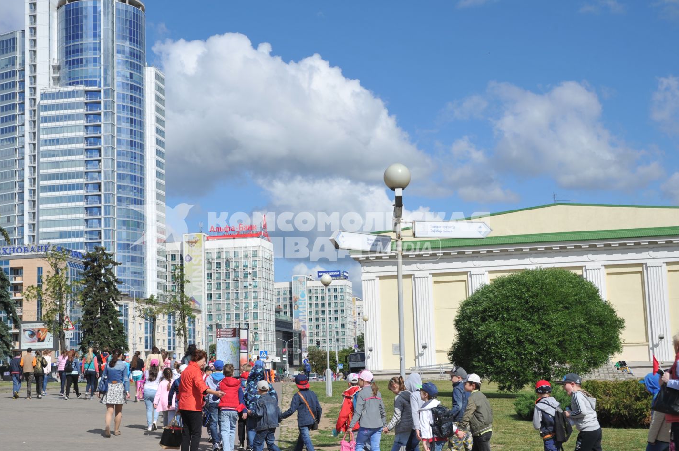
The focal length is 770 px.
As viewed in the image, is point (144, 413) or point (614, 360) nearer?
point (144, 413)

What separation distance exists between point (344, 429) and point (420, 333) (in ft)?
154

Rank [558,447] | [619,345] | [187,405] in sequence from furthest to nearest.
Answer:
[619,345]
[187,405]
[558,447]

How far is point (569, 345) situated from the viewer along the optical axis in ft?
116

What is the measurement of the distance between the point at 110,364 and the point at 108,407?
3.10 feet

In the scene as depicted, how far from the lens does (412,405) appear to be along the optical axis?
37.9 ft

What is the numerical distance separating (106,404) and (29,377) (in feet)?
45.3

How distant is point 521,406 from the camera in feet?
71.8

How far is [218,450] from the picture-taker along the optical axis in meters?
15.5

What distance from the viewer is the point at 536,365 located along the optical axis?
35.0 metres

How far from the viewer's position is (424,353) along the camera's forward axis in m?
58.5

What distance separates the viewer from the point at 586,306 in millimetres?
37623

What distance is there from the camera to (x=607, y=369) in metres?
50.1

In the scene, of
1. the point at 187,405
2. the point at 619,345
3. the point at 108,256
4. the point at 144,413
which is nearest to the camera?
the point at 187,405

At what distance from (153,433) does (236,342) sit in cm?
2974

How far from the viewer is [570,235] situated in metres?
59.4

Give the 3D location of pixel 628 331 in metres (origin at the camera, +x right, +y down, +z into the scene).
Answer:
(21.43, 7.90, 57.75)

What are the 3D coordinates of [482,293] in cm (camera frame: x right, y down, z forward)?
(734, 352, 3978)

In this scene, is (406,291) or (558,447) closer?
(558,447)

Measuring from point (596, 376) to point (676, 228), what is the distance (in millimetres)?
15201

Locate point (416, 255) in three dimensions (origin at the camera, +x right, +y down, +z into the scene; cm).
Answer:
(593, 238, 5985)

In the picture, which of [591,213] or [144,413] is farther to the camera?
[591,213]

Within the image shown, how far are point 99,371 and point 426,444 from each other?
22397mm
